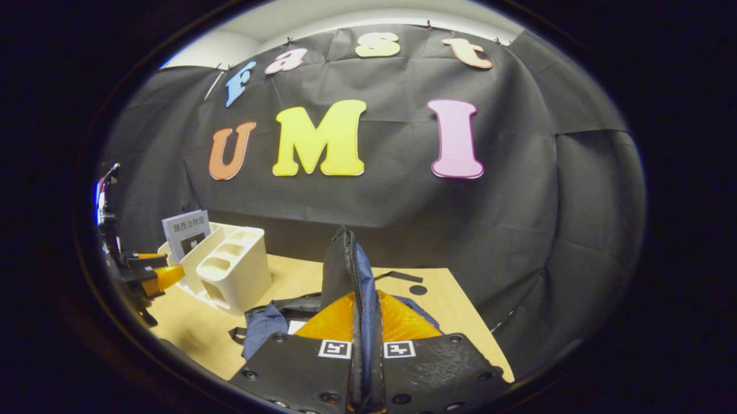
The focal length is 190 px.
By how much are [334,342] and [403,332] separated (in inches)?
1.45

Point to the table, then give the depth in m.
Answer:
(455, 310), 0.411 m

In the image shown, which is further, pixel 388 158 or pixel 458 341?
pixel 388 158

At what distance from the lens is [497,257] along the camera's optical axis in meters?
0.521

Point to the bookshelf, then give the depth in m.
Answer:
(230, 270), 0.311 m

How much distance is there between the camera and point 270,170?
617 millimetres

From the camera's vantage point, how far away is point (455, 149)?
0.462 meters

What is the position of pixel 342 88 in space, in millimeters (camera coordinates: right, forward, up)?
(-76, 508, 553)

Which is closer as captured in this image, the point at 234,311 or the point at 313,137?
the point at 234,311

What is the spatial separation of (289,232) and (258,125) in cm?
52.4

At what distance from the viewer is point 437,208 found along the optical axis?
1.774ft

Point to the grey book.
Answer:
(185, 231)

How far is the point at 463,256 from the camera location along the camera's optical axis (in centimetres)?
57.8

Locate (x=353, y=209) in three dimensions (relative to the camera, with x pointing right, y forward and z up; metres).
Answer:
(-0.032, 0.592, 0.057)

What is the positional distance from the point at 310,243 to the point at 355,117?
20.37 inches

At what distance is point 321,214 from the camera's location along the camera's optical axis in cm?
61.5

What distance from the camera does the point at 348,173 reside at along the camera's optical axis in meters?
0.575

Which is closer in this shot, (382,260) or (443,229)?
(443,229)

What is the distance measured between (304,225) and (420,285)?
44.8cm

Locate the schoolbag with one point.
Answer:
[262, 328]

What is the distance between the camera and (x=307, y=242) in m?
0.656
